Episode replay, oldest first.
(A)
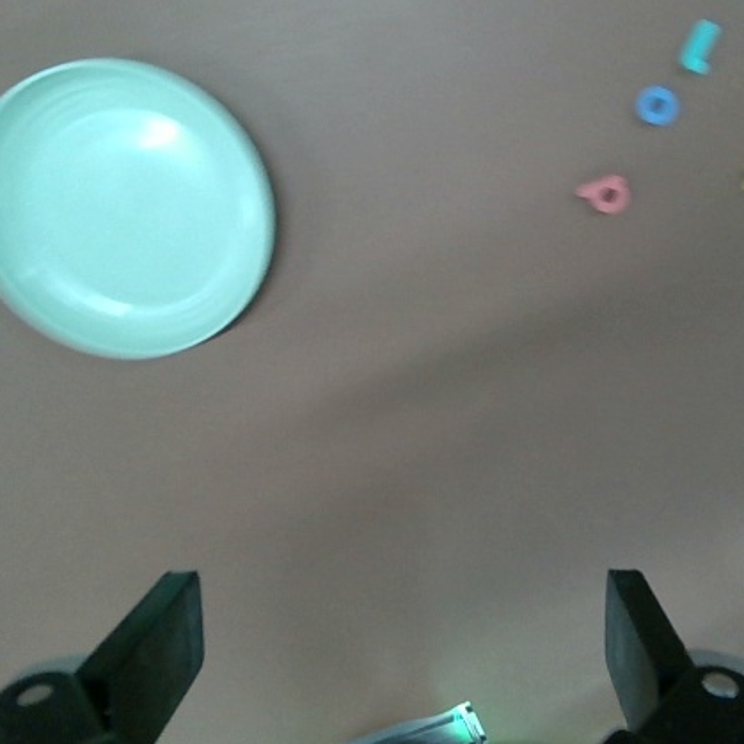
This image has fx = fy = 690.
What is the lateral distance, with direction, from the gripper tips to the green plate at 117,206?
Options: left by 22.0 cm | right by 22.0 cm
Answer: left by 22.0 cm
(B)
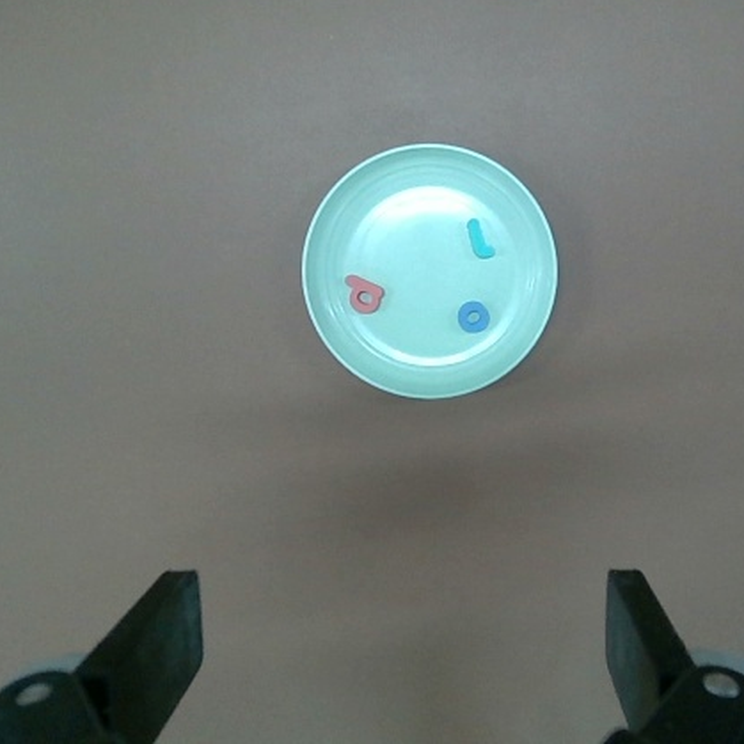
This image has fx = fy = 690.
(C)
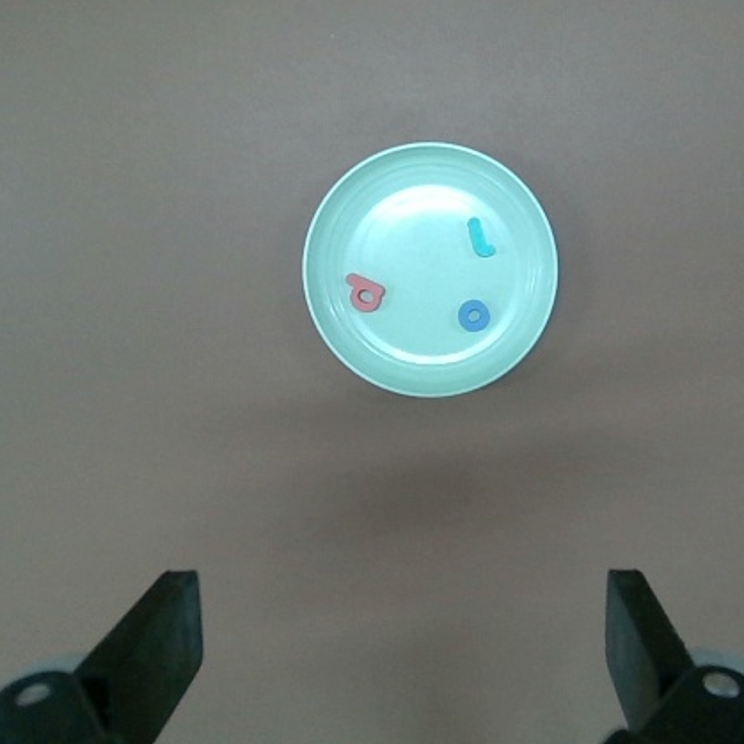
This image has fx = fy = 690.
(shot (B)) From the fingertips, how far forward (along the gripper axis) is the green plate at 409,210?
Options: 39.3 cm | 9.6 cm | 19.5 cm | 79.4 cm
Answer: 39.3 cm
